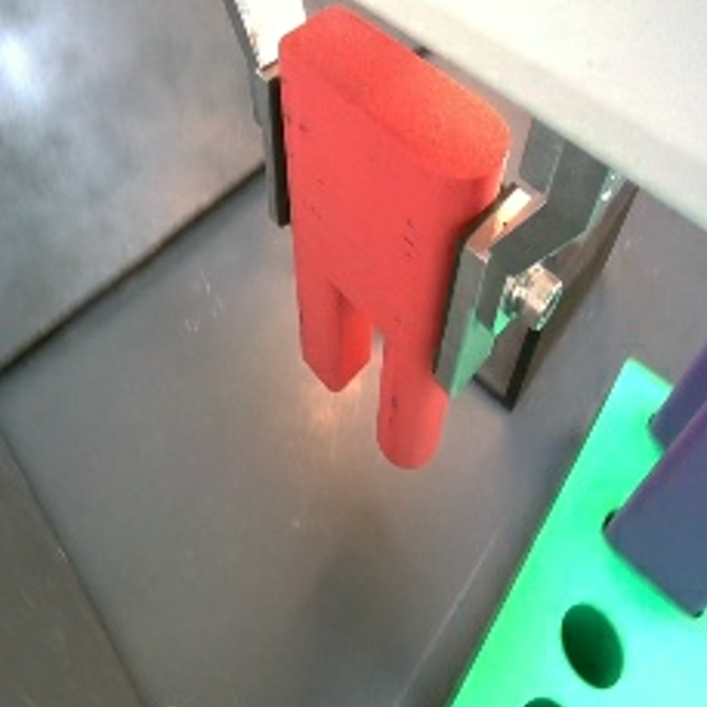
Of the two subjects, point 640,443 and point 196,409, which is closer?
point 640,443

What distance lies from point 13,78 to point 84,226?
0.073 metres

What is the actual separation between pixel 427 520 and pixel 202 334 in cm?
15.9

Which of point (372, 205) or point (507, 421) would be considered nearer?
point (372, 205)

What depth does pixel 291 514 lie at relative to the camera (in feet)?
0.799

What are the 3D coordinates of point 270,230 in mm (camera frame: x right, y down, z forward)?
(-59, -66, 345)

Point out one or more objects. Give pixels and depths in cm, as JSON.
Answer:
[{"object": "dark floor", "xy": [171, 498], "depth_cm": 24.5}]

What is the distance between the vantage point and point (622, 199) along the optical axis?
0.899ft

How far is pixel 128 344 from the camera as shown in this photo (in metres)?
0.292

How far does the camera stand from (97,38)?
1.004ft

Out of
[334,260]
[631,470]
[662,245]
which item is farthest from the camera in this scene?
[662,245]

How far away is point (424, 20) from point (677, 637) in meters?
0.182

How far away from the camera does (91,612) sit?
0.207 m

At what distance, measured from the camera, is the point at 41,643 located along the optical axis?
18.4 cm

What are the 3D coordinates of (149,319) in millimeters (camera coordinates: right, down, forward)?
(-129, -16, 302)

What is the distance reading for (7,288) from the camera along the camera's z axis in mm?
274

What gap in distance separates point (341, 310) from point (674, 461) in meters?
0.114

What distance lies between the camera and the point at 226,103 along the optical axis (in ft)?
1.150
